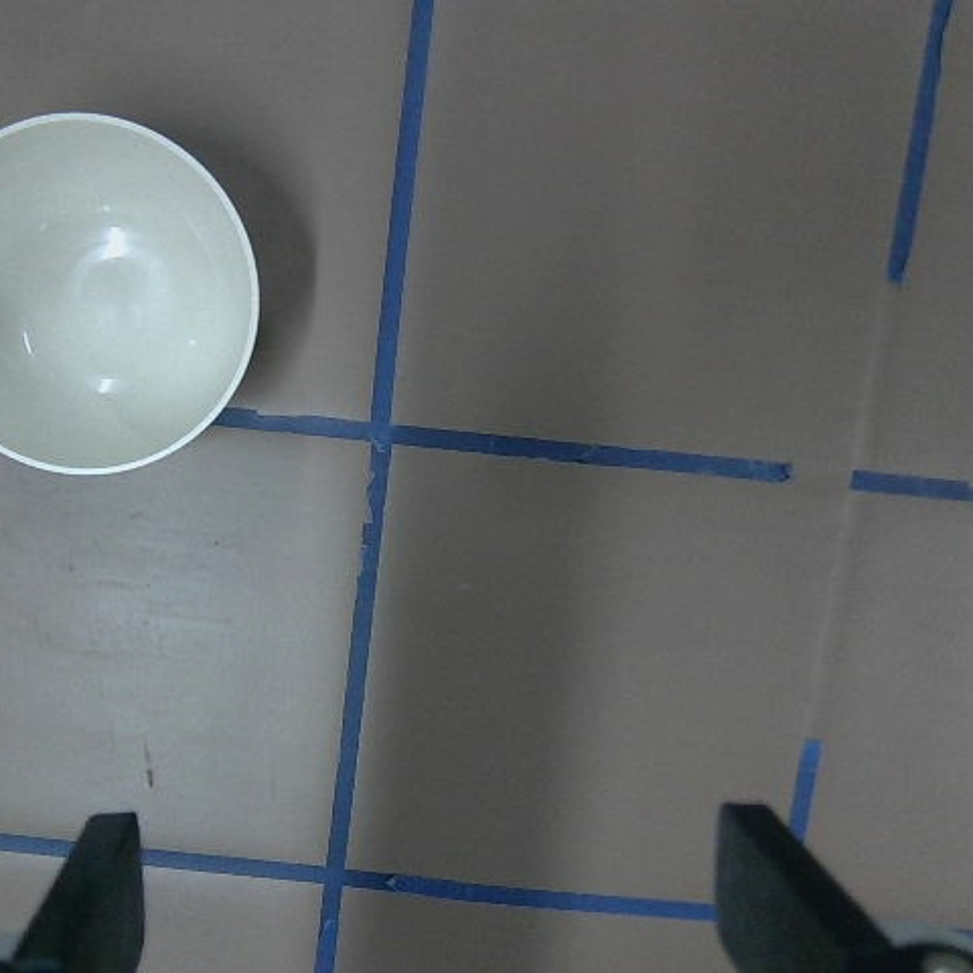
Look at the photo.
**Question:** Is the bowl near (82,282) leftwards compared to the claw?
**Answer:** Yes

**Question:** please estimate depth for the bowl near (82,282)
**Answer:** Somewhere near 45.9 cm.

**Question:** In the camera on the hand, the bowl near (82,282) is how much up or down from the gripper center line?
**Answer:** Should be 12.4 cm up.

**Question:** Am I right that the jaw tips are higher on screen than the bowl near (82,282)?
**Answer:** No.

